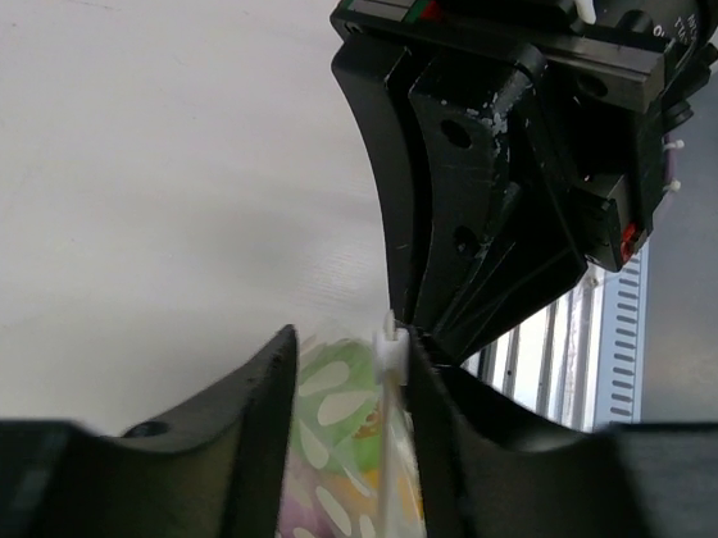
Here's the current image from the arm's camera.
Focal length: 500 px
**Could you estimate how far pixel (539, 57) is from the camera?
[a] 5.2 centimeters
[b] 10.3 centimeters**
b

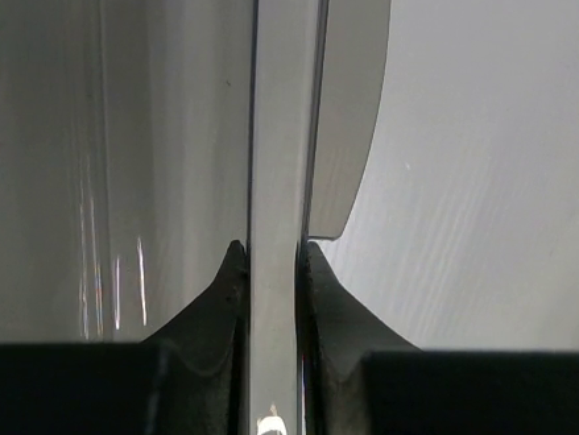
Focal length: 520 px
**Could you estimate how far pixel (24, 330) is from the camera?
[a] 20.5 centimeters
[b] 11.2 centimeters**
a

